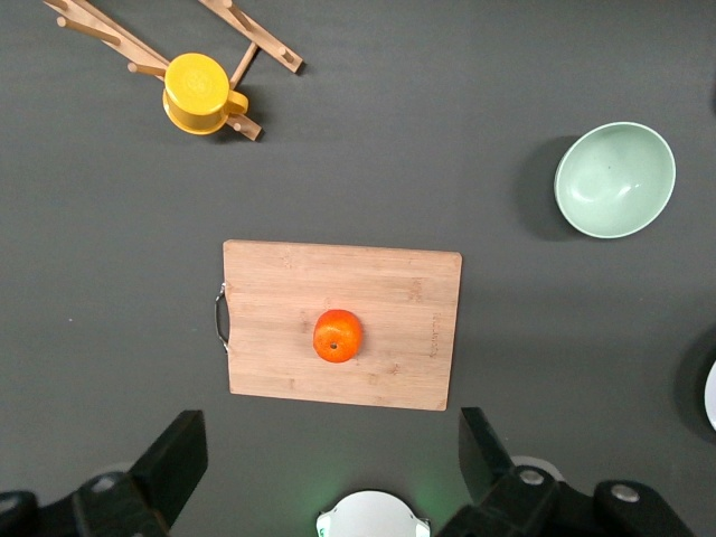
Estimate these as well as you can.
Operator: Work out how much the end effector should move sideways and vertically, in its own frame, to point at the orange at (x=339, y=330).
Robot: Shift 1.9 cm left and 4.8 cm down.
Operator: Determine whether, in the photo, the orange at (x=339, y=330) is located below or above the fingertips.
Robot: The orange at (x=339, y=330) appears above the fingertips in the photo.
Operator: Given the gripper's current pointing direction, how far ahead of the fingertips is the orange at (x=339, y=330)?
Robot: 40.2 cm ahead.
